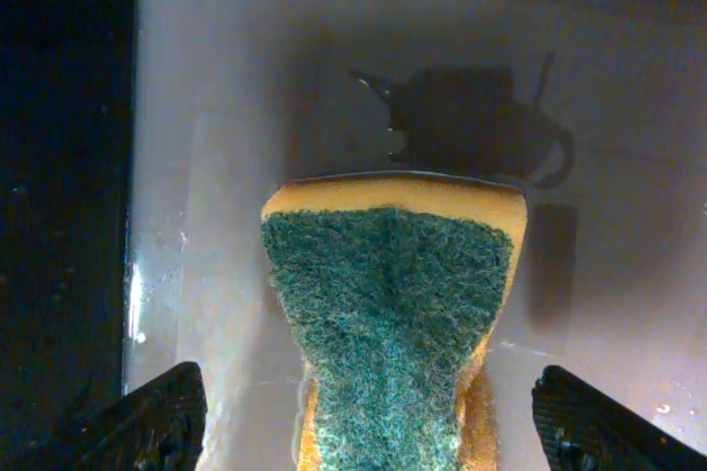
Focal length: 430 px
<question>Tell me how far the end effector's fingertips are from the green-and-yellow sponge at column 386, row 327. (Unit: cm) Digits only.</question>
<answer>1.9</answer>
